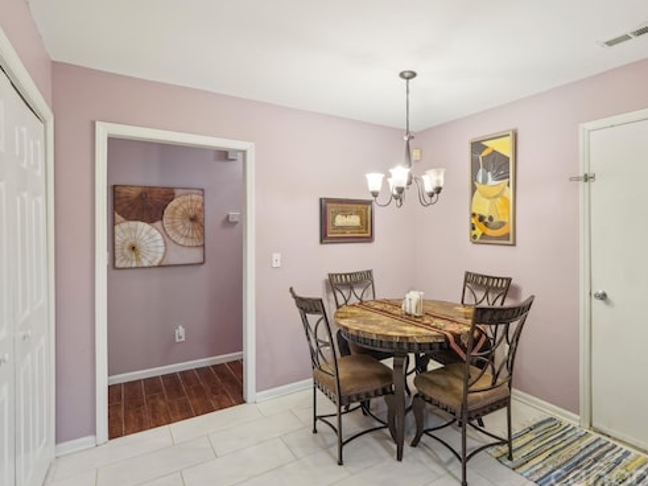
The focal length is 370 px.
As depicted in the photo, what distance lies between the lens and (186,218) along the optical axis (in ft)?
13.0

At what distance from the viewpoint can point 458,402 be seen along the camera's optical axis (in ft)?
6.82

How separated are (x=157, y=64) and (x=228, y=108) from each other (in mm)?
620

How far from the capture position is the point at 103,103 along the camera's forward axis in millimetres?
2667

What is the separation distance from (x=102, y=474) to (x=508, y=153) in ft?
11.8

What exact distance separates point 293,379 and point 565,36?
10.6 ft

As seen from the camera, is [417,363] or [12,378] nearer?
[12,378]

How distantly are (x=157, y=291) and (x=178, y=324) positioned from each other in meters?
0.40

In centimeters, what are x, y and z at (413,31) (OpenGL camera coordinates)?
(50, 118, -200)

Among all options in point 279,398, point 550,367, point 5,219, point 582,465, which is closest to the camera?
point 5,219

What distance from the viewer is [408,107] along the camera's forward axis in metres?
3.09

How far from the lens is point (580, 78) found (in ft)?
8.13

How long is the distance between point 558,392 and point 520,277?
902 millimetres

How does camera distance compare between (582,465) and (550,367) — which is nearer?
(582,465)

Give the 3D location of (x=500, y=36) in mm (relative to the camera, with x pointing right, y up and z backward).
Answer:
(1012, 1178, -2008)

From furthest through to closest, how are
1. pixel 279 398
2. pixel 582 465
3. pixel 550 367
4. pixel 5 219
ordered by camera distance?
1. pixel 279 398
2. pixel 550 367
3. pixel 582 465
4. pixel 5 219

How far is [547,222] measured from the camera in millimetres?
2751

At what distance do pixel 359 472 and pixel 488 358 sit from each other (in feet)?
3.33

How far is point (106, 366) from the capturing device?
2726mm

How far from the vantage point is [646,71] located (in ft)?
7.02

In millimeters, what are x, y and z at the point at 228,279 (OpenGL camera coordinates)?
(-1011, -390, -4227)

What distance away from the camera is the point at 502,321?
1.94 m

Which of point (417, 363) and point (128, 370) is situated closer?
point (417, 363)
